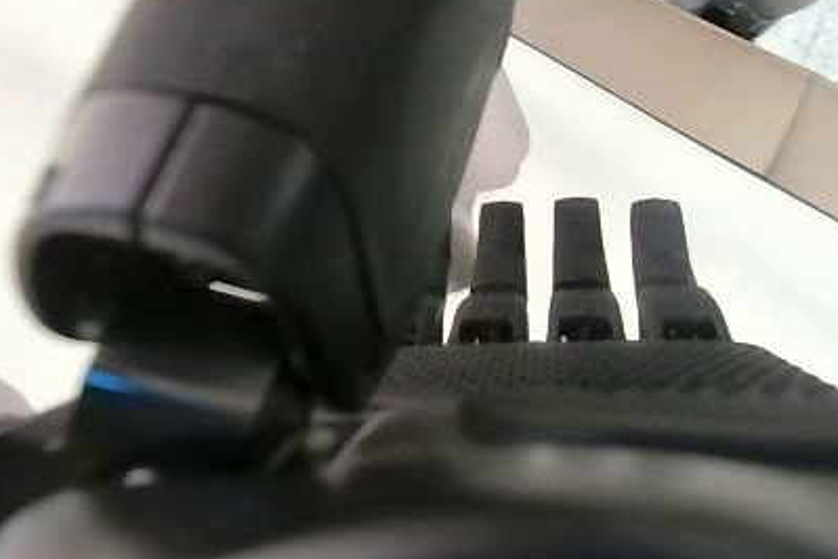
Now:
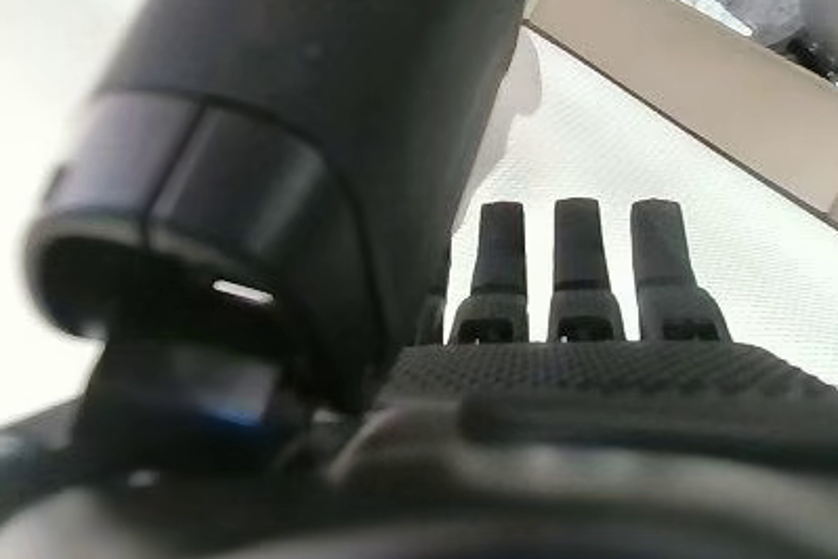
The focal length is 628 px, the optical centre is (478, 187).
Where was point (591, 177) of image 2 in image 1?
[536, 160]
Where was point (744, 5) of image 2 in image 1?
out of view
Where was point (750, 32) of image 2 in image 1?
out of view
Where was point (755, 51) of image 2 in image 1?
[680, 18]
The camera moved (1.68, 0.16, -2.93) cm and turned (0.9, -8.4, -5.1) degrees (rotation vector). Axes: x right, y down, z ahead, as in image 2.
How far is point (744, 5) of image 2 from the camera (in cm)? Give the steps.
Match in image 1: out of view, so can't triangulate
Estimated depth ≈ 61.1 cm
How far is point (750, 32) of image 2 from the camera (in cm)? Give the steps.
Match in image 1: out of view, so can't triangulate
Estimated depth ≈ 61.1 cm
